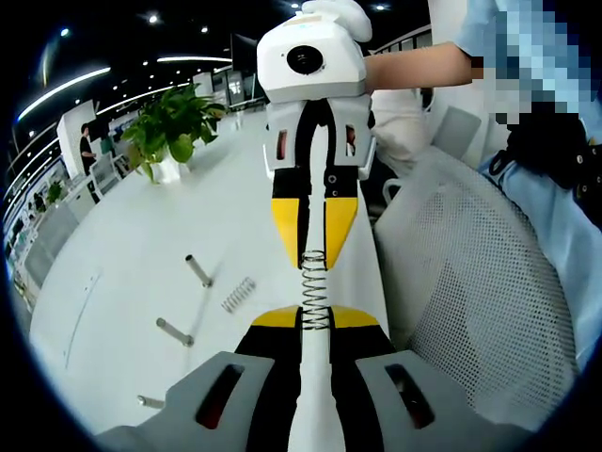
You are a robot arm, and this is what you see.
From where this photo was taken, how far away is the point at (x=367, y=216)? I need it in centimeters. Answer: 33.6 centimeters.
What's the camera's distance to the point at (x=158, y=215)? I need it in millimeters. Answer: 403 millimeters.
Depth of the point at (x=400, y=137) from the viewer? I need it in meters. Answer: 0.733 meters.
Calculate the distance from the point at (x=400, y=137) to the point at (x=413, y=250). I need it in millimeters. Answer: 699 millimeters.
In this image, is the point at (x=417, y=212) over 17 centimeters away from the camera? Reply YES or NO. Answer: YES.
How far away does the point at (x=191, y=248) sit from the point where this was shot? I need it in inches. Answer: 12.1 inches.
